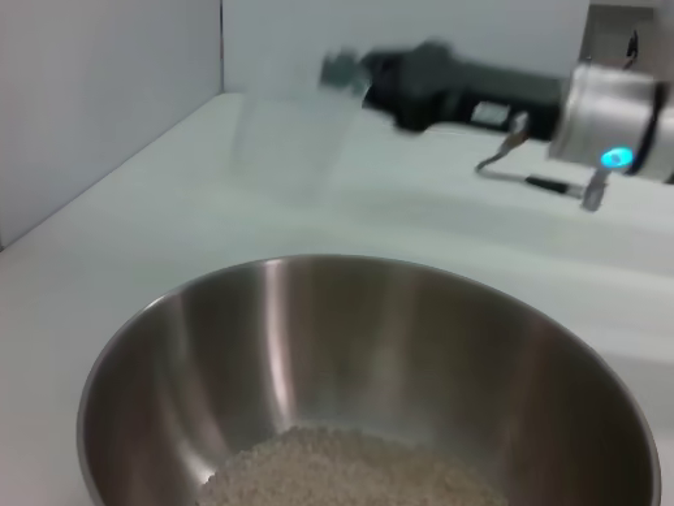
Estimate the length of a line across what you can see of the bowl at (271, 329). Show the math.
True span ≈ 21.7 cm
Edge pixels: (82, 396), (631, 396)
Span in pixels = 631 - 82 = 549 px
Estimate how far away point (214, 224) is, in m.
0.633
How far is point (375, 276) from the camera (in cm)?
41.1
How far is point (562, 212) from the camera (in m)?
0.644
